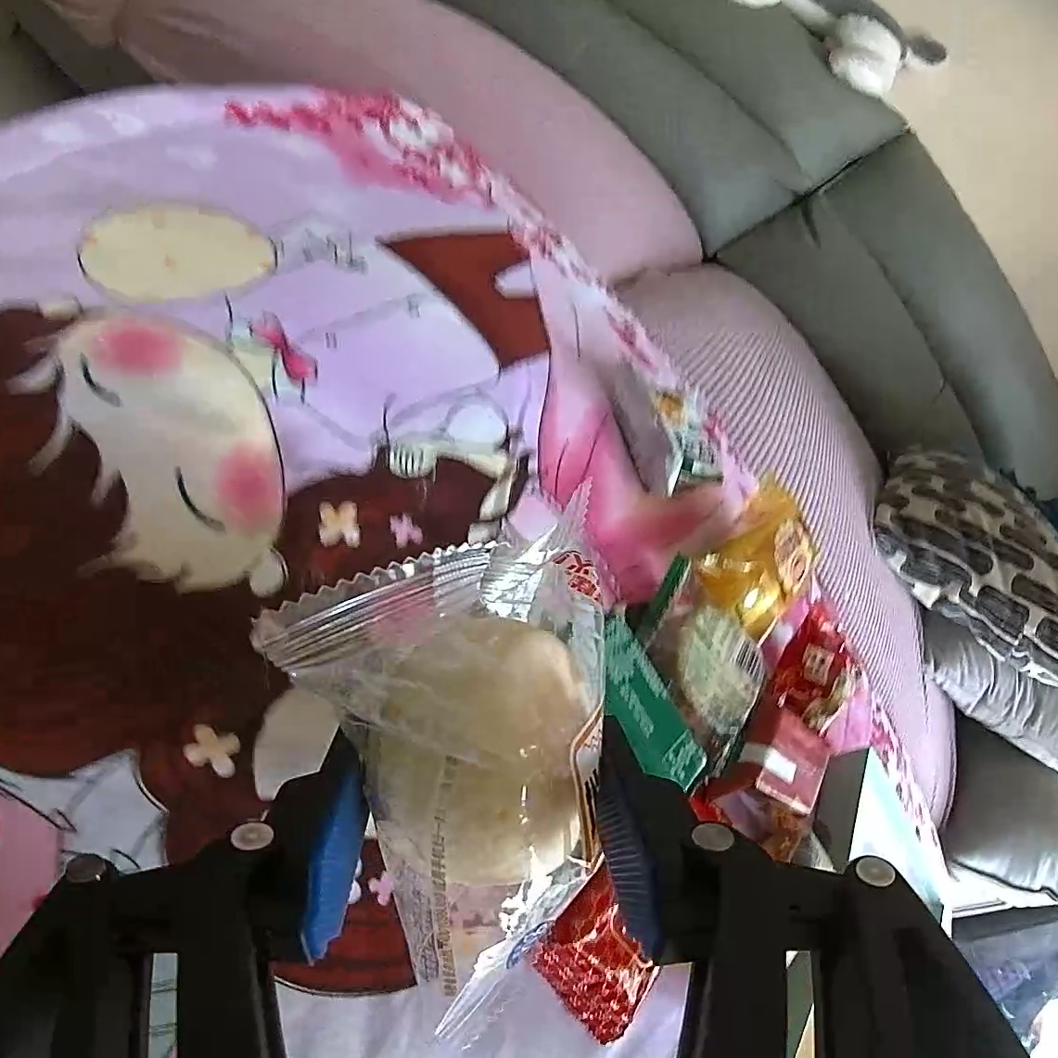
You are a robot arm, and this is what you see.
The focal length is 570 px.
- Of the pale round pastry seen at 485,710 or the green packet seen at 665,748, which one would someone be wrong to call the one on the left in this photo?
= the green packet
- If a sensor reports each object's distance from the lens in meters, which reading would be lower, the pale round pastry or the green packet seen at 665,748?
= the pale round pastry
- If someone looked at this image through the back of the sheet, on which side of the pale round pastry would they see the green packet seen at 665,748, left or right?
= left
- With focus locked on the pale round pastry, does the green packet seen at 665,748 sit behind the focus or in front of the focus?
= behind the focus
